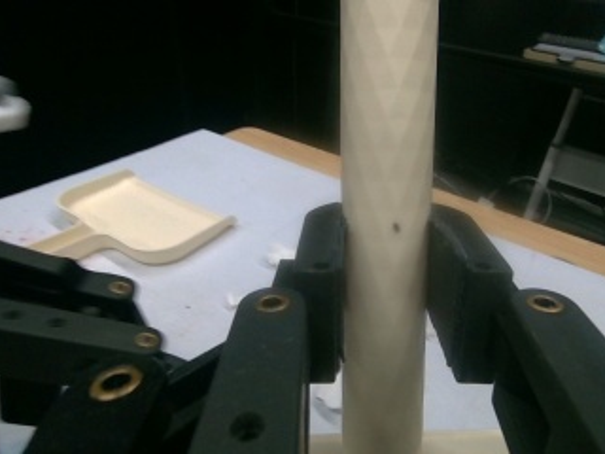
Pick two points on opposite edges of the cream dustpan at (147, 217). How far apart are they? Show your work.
True size ≈ 16.3 cm
Edges: (65, 212), (233, 224)
Apparent size = √((233 − 65)² + (224 − 212)²) = 168 px
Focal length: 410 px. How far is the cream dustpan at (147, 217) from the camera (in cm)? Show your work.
Distance = focal length × true size ÷ apparent size = 410 × 16.3 ÷ 168 = 39.8 cm
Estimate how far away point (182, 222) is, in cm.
43.6
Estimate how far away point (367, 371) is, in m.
0.10
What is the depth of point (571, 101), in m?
1.44
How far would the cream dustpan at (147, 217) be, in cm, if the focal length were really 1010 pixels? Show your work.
Distance = focal length × true size ÷ apparent size = 1010 × 16.3 ÷ 168 = 98.0 cm
